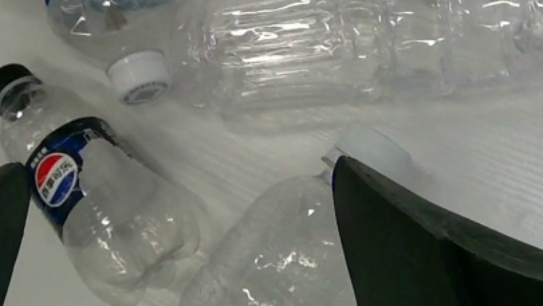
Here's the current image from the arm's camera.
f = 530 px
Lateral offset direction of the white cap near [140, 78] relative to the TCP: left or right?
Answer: Left
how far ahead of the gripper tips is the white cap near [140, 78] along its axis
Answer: Approx. 98 mm
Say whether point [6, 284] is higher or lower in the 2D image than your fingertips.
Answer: Lower
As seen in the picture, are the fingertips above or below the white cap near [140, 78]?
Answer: Below
